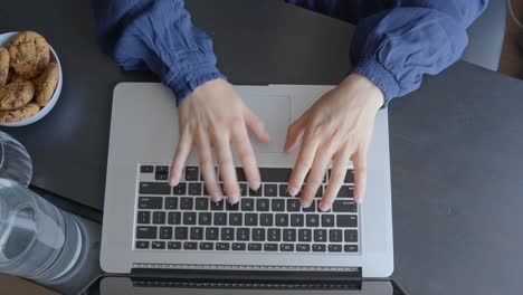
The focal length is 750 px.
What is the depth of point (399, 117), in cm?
94.1
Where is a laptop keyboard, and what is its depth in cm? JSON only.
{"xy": [244, 217], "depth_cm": 89.5}
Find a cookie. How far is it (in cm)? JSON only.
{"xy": [29, 54], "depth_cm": 91.7}
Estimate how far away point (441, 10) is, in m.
0.938
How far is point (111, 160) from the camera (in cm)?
92.3
